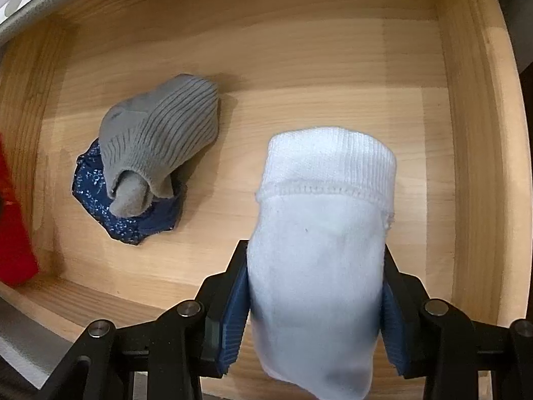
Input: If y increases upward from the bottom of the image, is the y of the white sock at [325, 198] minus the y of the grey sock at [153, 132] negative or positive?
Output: Negative.
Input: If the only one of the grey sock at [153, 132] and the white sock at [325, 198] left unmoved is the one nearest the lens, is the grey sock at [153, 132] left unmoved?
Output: No.
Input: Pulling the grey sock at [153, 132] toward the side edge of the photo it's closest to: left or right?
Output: Left.
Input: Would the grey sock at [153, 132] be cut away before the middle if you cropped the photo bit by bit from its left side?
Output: Yes.
